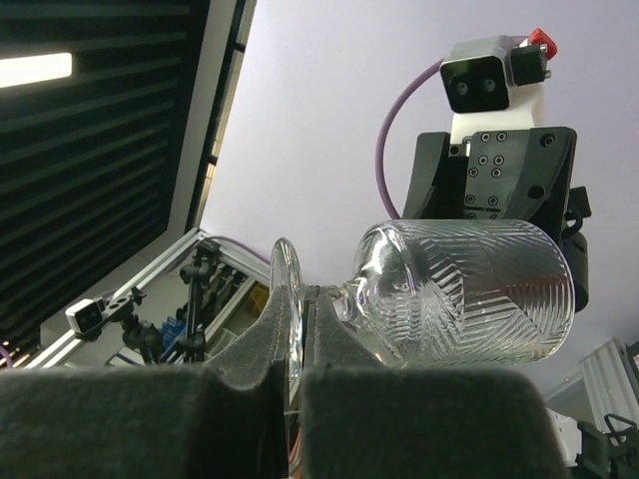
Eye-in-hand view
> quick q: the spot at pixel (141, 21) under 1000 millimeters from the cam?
No.
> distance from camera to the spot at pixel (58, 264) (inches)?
About 95.6 inches.
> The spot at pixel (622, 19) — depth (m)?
About 0.534 meters.
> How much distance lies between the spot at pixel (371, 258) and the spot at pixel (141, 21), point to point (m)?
About 2.373 meters.
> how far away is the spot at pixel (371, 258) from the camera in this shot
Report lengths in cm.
About 16.1 centimeters.
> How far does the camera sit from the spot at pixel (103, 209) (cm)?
About 246.4 centimeters.
